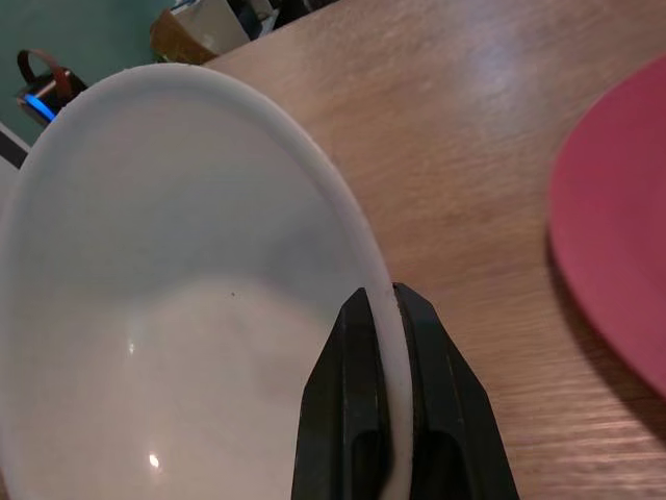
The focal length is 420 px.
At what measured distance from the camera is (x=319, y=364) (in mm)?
75

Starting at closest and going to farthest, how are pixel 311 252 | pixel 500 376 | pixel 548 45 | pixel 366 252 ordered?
pixel 366 252, pixel 311 252, pixel 500 376, pixel 548 45

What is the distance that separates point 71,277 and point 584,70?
24.5 cm

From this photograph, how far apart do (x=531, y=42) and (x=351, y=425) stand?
10.23 inches

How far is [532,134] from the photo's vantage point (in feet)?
0.663

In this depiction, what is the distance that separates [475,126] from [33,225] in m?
0.199

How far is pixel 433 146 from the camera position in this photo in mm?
228

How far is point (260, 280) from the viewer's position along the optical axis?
125 mm

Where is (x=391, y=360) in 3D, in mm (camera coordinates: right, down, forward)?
(10, 19, 71)

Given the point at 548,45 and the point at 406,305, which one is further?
the point at 548,45

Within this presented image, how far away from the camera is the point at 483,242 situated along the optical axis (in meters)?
0.178

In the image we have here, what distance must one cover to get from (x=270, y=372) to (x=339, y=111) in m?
0.214

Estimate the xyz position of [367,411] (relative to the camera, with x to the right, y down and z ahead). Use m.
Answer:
(0.005, 0.025, 0.064)

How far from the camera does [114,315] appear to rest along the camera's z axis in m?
0.147

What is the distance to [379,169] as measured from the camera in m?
0.235

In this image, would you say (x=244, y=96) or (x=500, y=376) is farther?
(x=500, y=376)

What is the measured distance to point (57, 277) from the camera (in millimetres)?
141

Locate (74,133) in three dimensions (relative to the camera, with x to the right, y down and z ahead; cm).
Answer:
(-6.9, -3.0, 11.5)

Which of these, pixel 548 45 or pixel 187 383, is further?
pixel 548 45

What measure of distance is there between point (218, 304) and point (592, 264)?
0.412 feet

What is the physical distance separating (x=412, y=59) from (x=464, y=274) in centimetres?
18.4

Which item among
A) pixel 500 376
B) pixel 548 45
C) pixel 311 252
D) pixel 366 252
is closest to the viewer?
pixel 366 252

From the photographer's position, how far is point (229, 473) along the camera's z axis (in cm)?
12.1
